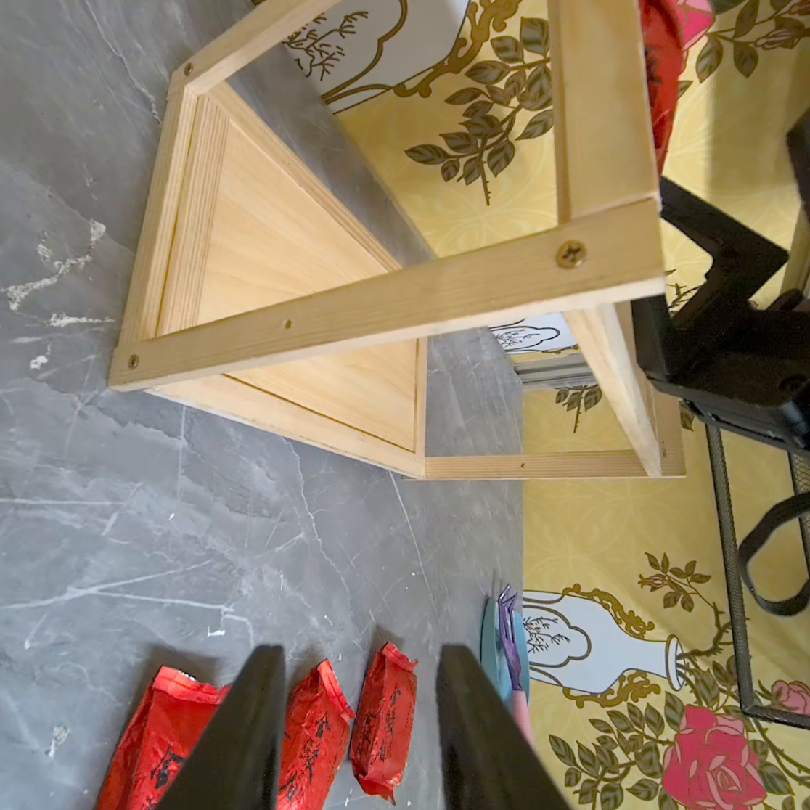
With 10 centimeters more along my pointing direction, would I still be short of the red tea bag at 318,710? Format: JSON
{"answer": true}
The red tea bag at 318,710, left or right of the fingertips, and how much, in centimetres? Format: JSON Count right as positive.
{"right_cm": -2.2}
